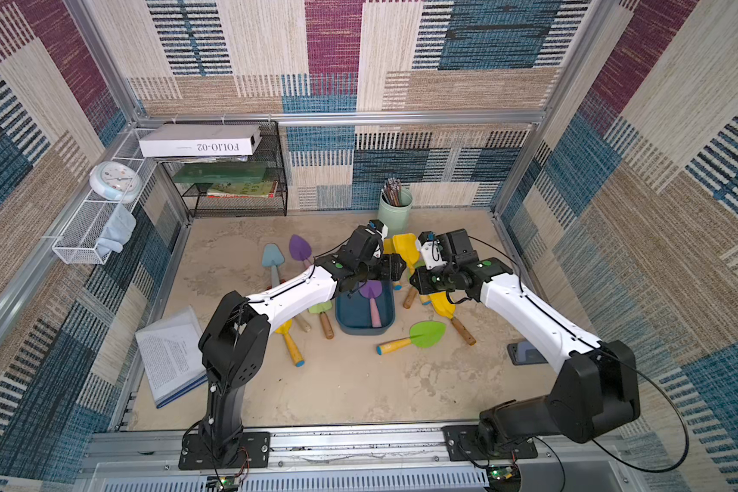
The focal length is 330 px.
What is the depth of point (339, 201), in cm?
124.3
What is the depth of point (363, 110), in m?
0.96
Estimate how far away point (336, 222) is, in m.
1.21
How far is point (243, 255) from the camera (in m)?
1.12
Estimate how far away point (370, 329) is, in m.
0.91
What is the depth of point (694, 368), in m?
0.60
